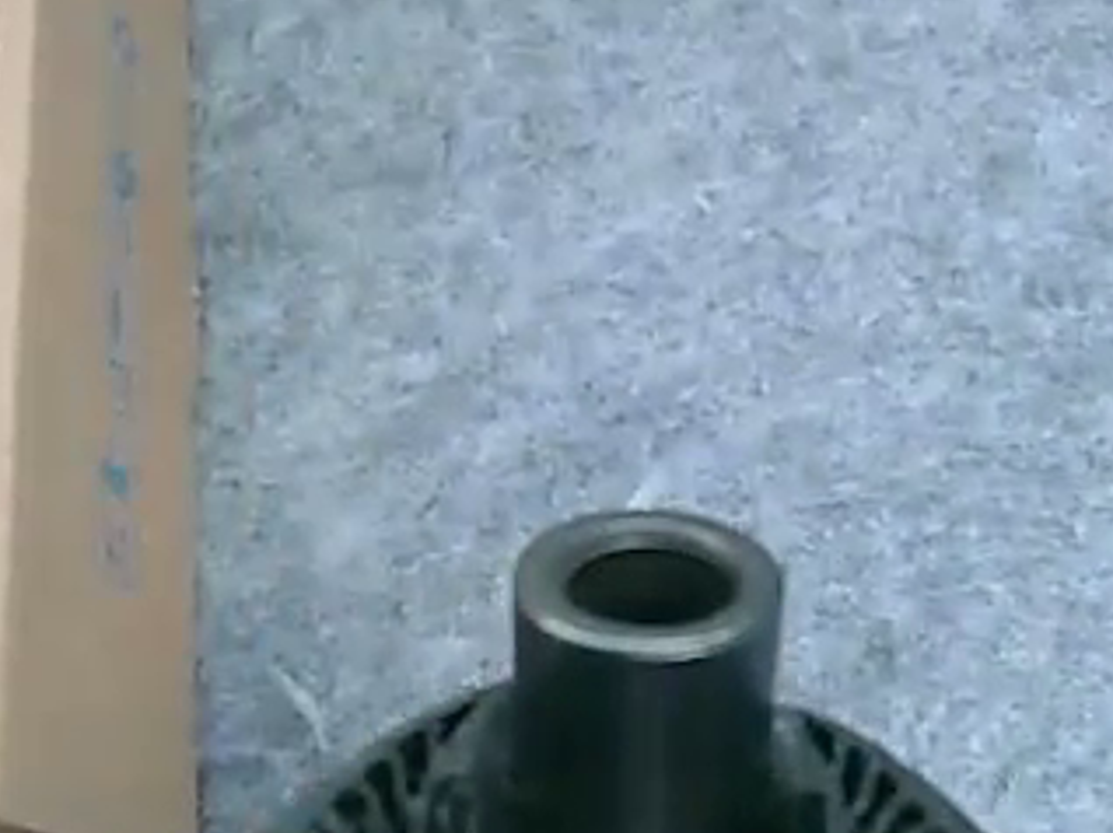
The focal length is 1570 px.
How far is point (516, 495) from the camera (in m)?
0.224
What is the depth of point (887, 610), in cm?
21.4
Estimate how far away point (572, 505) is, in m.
0.223
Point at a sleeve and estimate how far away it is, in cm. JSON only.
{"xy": [642, 715], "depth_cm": 10.6}
